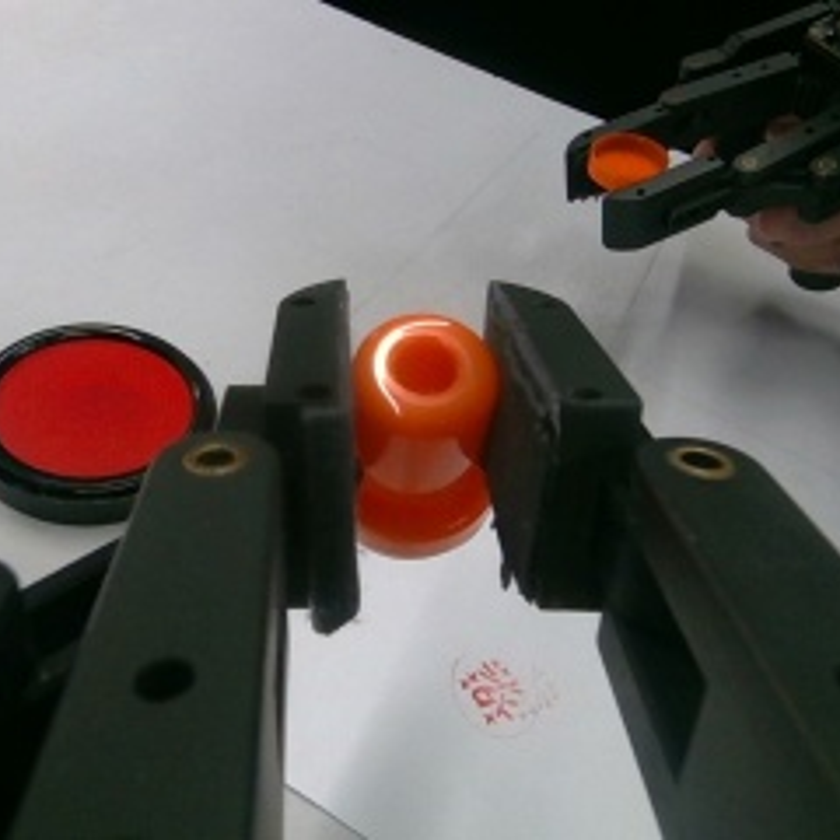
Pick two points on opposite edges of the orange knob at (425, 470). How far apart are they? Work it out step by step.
Real span ≈ 3.3 cm
Opposite edges: (425, 316), (425, 554)
Span in pixels = 554 - 316 = 238 px
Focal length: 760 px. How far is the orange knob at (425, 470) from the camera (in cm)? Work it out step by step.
Distance from the camera = focal length × real span / span in pixels = 760 × 3.3 / 238 = 10.5 cm
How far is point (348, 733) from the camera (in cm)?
17.9
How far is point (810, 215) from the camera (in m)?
0.248
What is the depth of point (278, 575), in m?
0.065
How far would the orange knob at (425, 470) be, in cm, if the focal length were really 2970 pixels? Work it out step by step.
Distance from the camera = focal length × real span / span in pixels = 2970 × 3.3 / 238 = 41.2 cm
